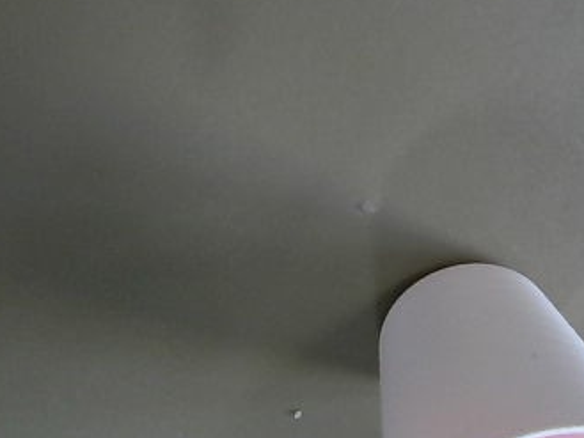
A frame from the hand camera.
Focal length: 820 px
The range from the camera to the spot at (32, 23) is 21 centimeters.
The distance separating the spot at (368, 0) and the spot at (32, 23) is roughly 8 centimeters.
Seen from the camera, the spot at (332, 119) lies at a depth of 23 centimeters.
